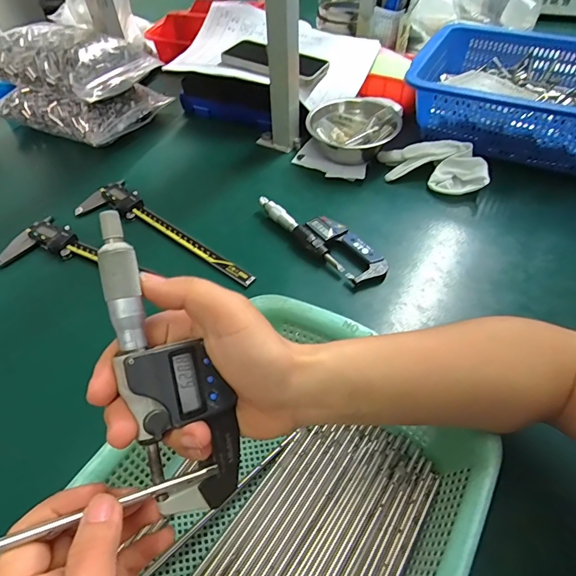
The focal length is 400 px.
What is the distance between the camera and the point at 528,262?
46.4cm

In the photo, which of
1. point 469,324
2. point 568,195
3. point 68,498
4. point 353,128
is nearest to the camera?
point 68,498

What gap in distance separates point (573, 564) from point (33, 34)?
0.871 meters

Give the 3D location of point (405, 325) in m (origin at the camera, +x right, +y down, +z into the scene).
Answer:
(0.121, 0.038, 0.419)

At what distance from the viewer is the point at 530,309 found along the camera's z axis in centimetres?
42.2

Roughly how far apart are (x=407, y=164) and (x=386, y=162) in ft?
0.116

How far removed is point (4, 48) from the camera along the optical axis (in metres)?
0.603

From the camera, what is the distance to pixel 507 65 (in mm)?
656

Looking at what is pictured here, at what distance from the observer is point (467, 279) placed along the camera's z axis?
17.53 inches

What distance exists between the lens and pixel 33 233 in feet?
1.666

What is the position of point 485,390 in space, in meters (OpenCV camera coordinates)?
(0.114, 0.060, 0.238)

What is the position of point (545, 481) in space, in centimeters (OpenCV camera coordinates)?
(20.4, 15.4, 32.4)

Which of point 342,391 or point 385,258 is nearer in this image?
point 342,391

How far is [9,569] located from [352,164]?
0.555 m

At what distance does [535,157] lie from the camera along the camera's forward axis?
555 millimetres

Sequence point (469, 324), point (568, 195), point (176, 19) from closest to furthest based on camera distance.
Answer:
1. point (469, 324)
2. point (568, 195)
3. point (176, 19)

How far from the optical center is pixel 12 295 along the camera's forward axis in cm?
46.3

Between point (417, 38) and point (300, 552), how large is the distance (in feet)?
2.761

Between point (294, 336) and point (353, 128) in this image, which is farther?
point (353, 128)

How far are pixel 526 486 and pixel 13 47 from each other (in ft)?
2.746

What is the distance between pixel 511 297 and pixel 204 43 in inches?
24.92

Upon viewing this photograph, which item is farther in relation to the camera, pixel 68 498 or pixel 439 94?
pixel 439 94

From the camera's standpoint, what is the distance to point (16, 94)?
65.3 cm
